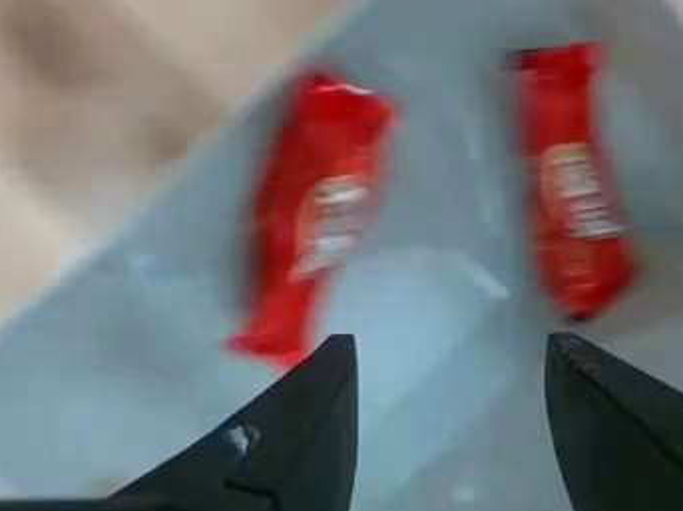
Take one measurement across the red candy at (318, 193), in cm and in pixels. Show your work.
Actual size ~ 8.3 cm
Opposite edges: (259, 356), (357, 87)
Size in the image = sqrt((357 - 259)**2 + (356 - 87)**2) = 286 px
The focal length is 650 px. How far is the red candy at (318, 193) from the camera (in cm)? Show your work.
Depth = focal length * actual size / size in the image = 650 * 8.3 / 286 = 18.9 cm
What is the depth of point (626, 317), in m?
0.215
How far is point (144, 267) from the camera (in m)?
0.202
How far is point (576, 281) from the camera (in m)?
0.212
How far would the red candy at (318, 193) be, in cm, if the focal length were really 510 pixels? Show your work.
Depth = focal length * actual size / size in the image = 510 * 8.3 / 286 = 14.8 cm
